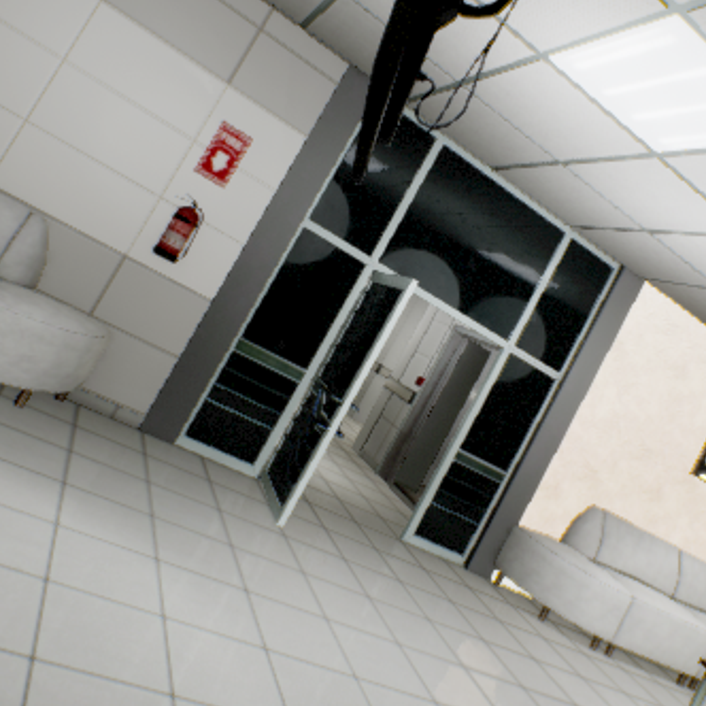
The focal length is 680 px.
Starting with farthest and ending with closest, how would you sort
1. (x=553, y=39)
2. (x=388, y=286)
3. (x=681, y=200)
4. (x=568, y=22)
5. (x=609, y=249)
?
(x=609, y=249) > (x=388, y=286) > (x=681, y=200) > (x=553, y=39) > (x=568, y=22)

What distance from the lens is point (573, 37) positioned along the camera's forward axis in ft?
10.7

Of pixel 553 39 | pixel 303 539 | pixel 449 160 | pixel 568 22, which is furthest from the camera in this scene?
pixel 449 160

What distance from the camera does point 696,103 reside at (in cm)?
324

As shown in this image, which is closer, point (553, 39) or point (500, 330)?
point (553, 39)

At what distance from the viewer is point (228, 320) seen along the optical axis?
541 centimetres

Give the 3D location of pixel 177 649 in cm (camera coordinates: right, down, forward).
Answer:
(-68, 116, 288)

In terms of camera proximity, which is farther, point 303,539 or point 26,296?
point 303,539

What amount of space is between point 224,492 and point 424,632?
1.66 metres

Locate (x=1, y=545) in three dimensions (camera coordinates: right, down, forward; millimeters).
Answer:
(-1405, 752, 2931)

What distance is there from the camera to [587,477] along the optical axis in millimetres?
6883

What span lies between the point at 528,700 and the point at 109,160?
454cm

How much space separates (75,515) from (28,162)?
8.58 ft

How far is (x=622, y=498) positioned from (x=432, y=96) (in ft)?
15.1

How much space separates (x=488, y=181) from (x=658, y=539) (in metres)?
4.20

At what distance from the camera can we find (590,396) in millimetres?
6689

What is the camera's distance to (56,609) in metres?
2.72

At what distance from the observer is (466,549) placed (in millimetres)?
6643

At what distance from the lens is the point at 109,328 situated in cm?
517

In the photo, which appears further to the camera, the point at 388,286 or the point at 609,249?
the point at 609,249

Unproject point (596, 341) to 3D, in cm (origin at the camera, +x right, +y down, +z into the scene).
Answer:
(240, -14, 654)

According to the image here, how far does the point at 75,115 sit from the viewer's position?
478 centimetres

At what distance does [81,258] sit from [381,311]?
2.21 m
